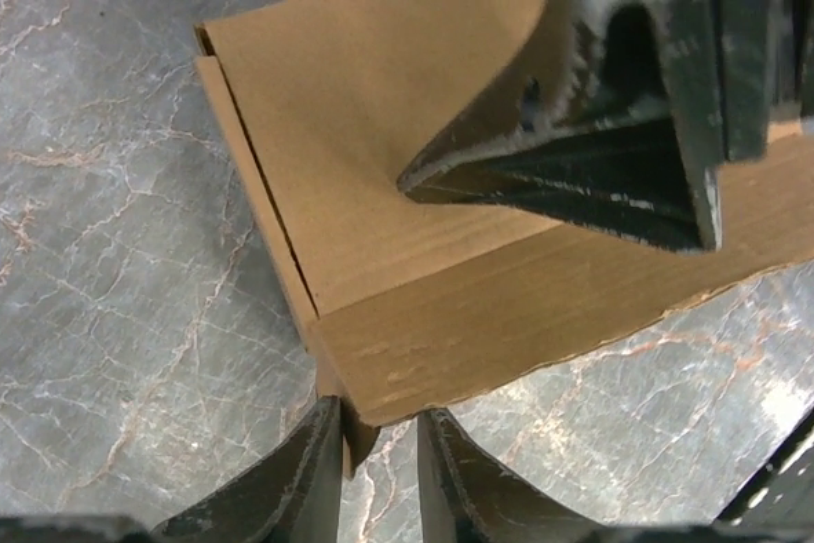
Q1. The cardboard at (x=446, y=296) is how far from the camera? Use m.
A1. about 0.159 m

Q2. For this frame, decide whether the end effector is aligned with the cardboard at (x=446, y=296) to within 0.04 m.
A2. yes

